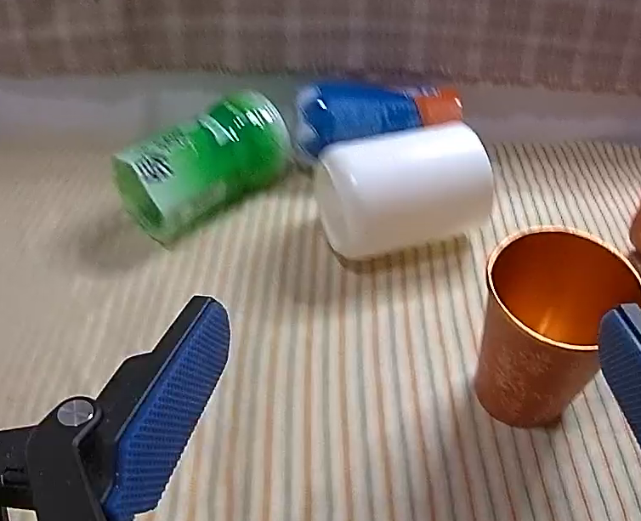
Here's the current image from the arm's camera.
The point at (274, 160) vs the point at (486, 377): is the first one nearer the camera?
no

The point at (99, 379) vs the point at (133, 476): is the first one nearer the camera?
no

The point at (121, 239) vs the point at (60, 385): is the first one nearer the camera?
no

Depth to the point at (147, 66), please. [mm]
approx. 396 millimeters

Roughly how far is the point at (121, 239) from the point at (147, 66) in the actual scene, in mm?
approx. 151 millimeters

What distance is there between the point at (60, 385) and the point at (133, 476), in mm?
approx. 221 millimeters

